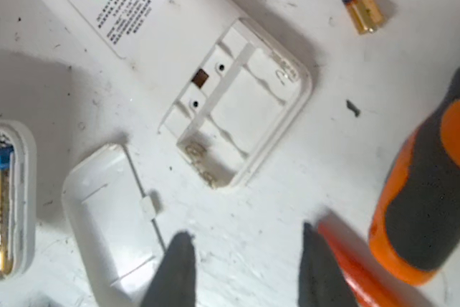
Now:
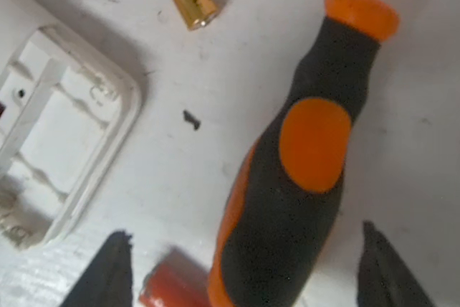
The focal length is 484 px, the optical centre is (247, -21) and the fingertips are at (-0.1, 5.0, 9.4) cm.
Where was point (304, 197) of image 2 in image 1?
out of view
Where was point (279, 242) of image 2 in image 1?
[438, 209]
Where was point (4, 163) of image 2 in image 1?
[199, 121]
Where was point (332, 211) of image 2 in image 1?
out of view
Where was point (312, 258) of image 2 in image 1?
out of view
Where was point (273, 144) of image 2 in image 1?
[434, 131]
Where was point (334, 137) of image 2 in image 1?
out of view
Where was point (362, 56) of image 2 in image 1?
out of view
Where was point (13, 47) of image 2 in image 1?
[220, 30]
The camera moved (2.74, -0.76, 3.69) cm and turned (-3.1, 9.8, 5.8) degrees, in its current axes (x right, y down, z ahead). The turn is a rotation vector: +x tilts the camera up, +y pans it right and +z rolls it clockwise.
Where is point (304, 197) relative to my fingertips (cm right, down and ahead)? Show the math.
Same point in image 1: out of view, so can't triangulate
Depth by eye ≈ 10.9 cm
Right of the camera ≈ 1.3 cm
Down from the camera ≈ 4.6 cm
From the fingertips = (right, down, depth) − fingertips = (1.3, 4.6, 10.9) − (-0.1, 5.0, 9.4) = (1.4, -0.4, 1.5) cm
Between the fingers? maybe
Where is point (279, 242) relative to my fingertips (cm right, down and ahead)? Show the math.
Same point in image 1: (438, 209)
Lens distortion: small
Corrected for the turn = (438, 209) rotated by (3.1, -9.8, -5.8) degrees = (364, 152)
Shift in y = 152 − 242 = -90 px
Pixels from centre = 152 − (-21) = 173 px
Depth = (focal length × move down − pixels from centre × move ahead) / shift = (484 × (-0.76) − 173 × 3.69) / (-90) = (-367.84 − 638.37) / (-90) = -1006.21 / (-90) = 11.2 cm
Right of the camera ≈ 0.7 cm
Down from the camera ≈ 5.7 cm
From the fingertips = (right, down, depth) − fingertips = (0.7, 5.7, 11.2) − (-0.1, 5.0, 9.4) = (0.8, 0.7, 1.8) cm
Between the fingers? maybe
